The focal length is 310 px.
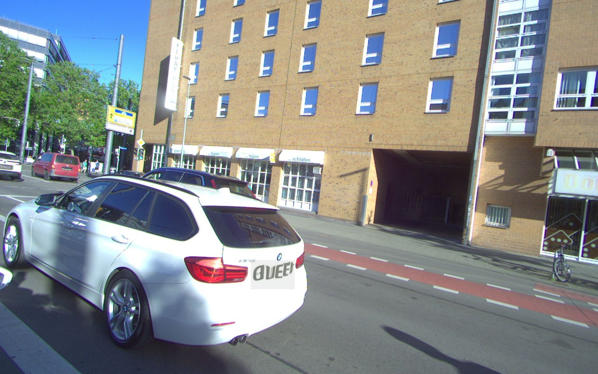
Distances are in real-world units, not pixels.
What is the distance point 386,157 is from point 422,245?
25.2 feet

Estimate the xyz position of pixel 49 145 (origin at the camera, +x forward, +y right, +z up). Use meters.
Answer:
(79.66, -65.10, 12.54)

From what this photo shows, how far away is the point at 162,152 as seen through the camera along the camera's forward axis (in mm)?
27839

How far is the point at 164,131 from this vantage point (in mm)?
27552

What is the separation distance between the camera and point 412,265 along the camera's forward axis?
8966mm

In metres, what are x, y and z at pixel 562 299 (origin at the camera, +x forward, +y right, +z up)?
(7.25, 6.19, -2.35)

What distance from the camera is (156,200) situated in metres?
2.97

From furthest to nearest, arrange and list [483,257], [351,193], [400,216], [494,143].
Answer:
[400,216], [351,193], [494,143], [483,257]

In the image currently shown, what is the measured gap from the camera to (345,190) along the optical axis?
714 inches

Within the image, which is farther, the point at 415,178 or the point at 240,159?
the point at 415,178

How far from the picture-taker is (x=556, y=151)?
13.7 metres

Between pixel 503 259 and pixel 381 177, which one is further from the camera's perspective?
pixel 381 177

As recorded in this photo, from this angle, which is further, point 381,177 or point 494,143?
point 381,177

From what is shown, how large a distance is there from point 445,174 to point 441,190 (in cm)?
439

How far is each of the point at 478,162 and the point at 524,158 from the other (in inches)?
77.6

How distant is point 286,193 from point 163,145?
559 inches

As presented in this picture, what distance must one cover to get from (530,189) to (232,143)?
1827 centimetres

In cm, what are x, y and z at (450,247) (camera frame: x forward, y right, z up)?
(1361, 664, -221)

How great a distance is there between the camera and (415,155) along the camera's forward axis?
18622 mm

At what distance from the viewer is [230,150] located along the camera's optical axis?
22.8 meters

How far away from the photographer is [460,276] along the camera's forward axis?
8269 millimetres

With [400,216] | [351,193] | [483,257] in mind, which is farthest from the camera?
[400,216]

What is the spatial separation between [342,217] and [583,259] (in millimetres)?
10965
